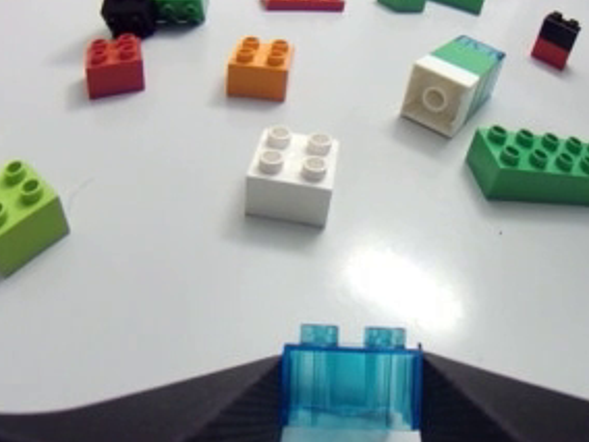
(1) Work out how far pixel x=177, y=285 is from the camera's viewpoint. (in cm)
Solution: about 15.4 centimetres
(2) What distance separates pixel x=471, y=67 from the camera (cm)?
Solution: about 22.9 centimetres
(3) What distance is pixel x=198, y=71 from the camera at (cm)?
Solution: about 26.0 centimetres
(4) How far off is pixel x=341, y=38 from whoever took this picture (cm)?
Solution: about 31.3 centimetres
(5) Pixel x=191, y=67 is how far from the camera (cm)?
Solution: about 26.3 centimetres
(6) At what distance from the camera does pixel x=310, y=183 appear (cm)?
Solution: about 16.8 centimetres
